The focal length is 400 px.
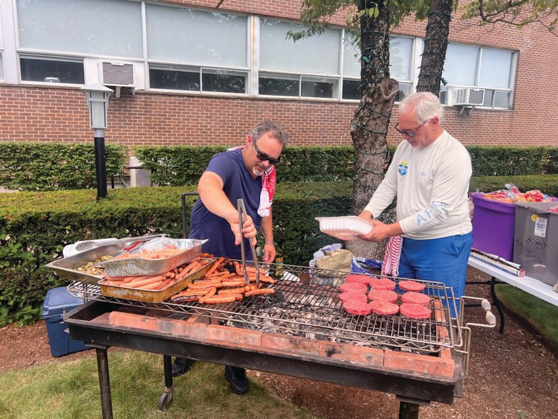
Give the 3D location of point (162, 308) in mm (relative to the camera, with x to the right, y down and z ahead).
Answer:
(-574, 490, 1947)

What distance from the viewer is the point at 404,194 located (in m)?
2.88

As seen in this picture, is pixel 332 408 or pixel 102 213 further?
pixel 102 213

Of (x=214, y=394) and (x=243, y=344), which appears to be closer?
(x=243, y=344)

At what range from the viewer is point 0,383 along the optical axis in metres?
3.11

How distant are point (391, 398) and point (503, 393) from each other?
3.12ft

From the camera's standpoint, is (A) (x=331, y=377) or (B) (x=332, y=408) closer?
(A) (x=331, y=377)

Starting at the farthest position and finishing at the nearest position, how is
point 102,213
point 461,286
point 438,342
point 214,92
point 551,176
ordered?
1. point 214,92
2. point 551,176
3. point 102,213
4. point 461,286
5. point 438,342

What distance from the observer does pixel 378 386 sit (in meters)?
1.65

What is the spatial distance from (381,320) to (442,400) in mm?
423

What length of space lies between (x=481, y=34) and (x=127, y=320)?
13.3m

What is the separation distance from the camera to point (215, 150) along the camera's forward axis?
7965 millimetres

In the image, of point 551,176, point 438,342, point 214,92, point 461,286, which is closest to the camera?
point 438,342

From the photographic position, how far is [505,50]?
41.2 ft

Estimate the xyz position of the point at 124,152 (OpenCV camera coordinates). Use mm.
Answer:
(-3057, -1136, 7820)

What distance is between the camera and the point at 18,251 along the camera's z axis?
380 centimetres

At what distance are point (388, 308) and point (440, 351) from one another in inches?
12.1

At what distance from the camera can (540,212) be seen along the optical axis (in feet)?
10.3

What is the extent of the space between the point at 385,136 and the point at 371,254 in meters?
1.40

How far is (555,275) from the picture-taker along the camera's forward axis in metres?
2.99

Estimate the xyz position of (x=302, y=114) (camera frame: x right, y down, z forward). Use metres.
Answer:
(0.61, -2.50, 10.44)

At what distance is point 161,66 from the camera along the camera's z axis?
9062 millimetres

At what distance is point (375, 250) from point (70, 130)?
7043 mm
